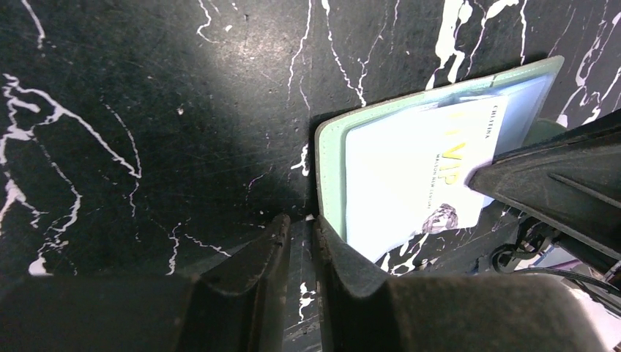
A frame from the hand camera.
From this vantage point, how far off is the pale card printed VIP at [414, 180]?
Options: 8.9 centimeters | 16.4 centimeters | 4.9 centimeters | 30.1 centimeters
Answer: 16.4 centimeters
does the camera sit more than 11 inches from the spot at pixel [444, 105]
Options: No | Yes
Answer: No
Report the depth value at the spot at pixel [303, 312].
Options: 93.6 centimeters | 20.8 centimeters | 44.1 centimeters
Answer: 20.8 centimeters
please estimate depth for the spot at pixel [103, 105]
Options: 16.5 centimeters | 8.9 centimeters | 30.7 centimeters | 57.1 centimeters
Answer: 8.9 centimeters
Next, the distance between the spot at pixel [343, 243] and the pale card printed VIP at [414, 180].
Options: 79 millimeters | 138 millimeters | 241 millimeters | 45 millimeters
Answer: 79 millimeters
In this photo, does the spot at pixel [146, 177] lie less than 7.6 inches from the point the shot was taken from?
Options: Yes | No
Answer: Yes
